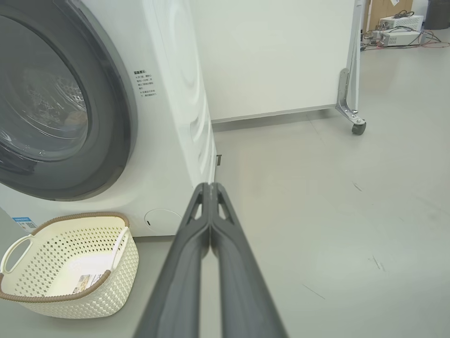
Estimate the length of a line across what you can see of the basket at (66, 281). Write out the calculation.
Physical size ≈ 25.7 cm
Endpoints: (66, 216), (66, 318)
Size in the image = 318 - 216 = 102 px
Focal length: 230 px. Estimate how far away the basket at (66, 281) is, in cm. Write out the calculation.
Distance from the camera = focal length × physical size / size in the image = 230 × 25.7 / 102 = 58.0 cm
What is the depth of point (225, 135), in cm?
118.1
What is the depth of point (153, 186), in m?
0.557
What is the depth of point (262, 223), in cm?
69.1
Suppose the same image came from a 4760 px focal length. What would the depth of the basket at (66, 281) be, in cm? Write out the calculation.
Distance from the camera = focal length × physical size / size in the image = 4760 × 25.7 / 102 = 1199.3 cm
